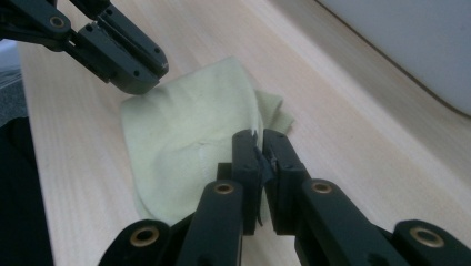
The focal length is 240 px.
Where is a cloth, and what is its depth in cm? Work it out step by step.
Location: (182, 120)
Endpoints: (134, 177), (249, 77)
Apparent size = sqrt((249 - 134)^2 + (177 - 77)^2) = 152 px
Actual size: about 9.4 cm
Distance from the camera = focal length * actual size / apparent size = 240 * 9.4 / 152 = 14.8 cm
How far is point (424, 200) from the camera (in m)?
0.126
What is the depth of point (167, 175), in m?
0.133
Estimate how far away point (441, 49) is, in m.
0.130
